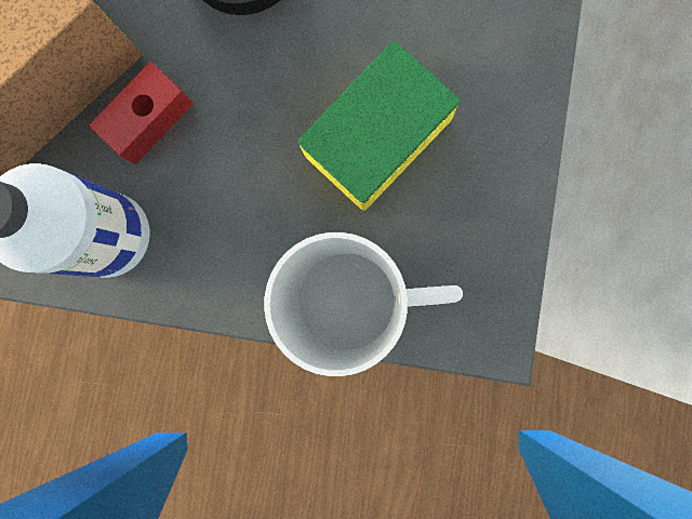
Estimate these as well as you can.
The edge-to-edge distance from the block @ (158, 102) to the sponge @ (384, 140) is 9.5 cm.
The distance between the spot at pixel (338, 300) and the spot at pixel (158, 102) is 19.3 cm.
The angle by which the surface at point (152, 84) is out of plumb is 90°.
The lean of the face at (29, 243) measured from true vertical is 37°.
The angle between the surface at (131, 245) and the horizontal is 90°.
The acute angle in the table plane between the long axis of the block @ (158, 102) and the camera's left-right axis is 46°.
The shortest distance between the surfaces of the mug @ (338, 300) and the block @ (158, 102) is 15.1 cm.
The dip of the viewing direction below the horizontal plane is 85°.
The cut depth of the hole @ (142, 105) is 1.8 cm.
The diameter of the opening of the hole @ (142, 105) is 1.6 cm.
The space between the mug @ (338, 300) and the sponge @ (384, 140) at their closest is 3.1 cm.
